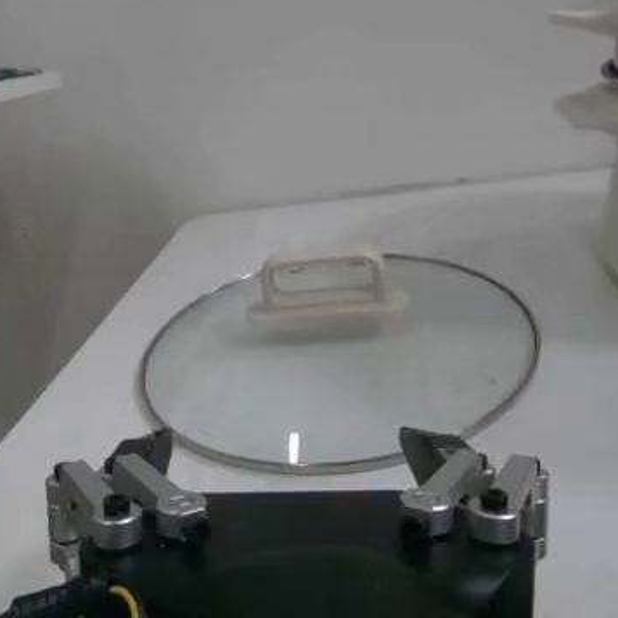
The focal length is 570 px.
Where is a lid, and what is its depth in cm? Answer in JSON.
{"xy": [347, 347], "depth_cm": 40.7}
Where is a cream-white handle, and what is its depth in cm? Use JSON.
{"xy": [601, 109], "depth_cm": 36.7}
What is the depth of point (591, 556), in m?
0.234
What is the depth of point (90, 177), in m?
0.780
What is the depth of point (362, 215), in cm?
66.1
